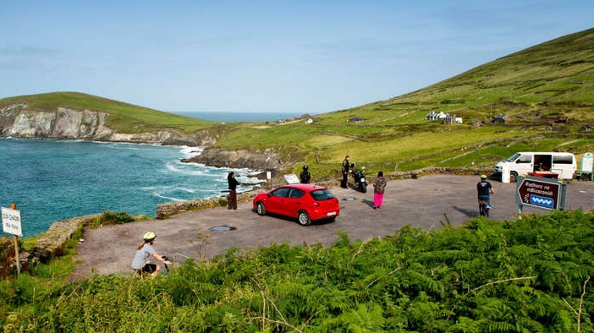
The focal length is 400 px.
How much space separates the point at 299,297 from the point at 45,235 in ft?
46.7

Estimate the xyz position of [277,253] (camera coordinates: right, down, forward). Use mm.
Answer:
(-579, 2515, 11255)

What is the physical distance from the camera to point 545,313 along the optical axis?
18.9 feet

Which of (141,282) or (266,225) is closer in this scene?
(141,282)

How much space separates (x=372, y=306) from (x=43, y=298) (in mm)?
6774

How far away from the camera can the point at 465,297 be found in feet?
21.8

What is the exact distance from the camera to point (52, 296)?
27.1ft

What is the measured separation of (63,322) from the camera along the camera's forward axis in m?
6.84

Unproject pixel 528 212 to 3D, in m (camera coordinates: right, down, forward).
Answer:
(11.90, 2.40, 20.96)

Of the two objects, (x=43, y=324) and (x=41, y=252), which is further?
(x=41, y=252)

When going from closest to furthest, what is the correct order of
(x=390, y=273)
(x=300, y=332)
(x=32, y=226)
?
(x=300, y=332) < (x=390, y=273) < (x=32, y=226)

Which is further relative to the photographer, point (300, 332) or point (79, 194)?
point (79, 194)

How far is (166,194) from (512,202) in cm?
4897

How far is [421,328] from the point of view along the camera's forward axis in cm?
593

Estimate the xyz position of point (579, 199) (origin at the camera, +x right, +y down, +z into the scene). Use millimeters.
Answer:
(16187, 1944, 23530)

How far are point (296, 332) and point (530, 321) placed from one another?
3126mm

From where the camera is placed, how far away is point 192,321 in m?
6.61

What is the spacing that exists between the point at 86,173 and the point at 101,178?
8.04 m

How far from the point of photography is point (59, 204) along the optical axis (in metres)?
50.9

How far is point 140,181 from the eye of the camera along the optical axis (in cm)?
7117

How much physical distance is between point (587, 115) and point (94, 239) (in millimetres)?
94987

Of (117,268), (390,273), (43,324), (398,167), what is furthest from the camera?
(398,167)

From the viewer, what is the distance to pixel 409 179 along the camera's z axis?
32.5 metres
